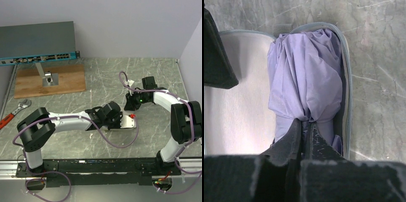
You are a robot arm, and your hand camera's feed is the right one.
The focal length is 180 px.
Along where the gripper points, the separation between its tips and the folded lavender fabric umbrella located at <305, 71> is 2.2 centimetres.
